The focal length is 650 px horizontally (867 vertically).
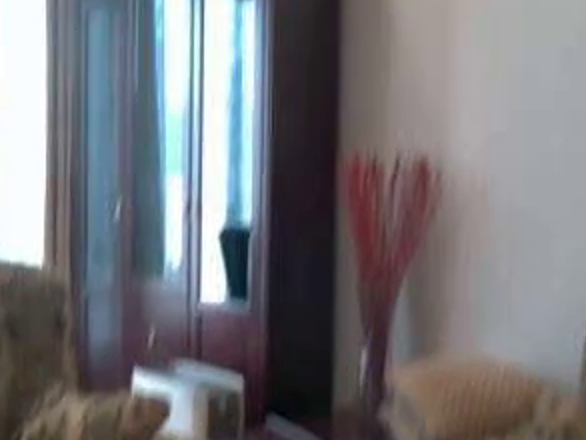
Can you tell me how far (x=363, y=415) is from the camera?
7.808ft

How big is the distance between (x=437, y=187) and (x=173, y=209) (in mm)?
1207

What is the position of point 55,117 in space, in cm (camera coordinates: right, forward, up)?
(-133.6, 370.3, 42.8)

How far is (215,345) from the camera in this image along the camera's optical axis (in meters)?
2.746

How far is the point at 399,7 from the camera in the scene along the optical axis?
2657 millimetres

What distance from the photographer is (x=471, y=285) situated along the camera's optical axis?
237.2 cm

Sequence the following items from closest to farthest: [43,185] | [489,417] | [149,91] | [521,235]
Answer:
[489,417], [521,235], [149,91], [43,185]

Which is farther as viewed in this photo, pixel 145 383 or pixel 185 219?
pixel 185 219

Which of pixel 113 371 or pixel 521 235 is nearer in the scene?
pixel 521 235

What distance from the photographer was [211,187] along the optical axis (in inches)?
111.10

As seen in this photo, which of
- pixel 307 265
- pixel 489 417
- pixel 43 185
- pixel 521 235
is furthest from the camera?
pixel 43 185

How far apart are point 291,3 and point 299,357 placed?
106.4 centimetres

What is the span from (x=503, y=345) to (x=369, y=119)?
0.905 m

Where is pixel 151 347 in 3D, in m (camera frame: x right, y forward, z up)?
(-0.674, 3.071, -0.453)

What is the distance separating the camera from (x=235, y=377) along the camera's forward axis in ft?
8.701

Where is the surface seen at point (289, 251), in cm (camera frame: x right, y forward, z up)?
(-1.8, 262.6, -9.6)

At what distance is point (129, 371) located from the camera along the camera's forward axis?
3.170 meters

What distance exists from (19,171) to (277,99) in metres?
1.838

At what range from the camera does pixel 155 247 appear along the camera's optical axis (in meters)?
3.086

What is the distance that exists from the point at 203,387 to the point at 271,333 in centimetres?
37.4

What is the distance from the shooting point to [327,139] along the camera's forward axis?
2.779 metres

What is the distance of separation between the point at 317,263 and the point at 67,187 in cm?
170.0
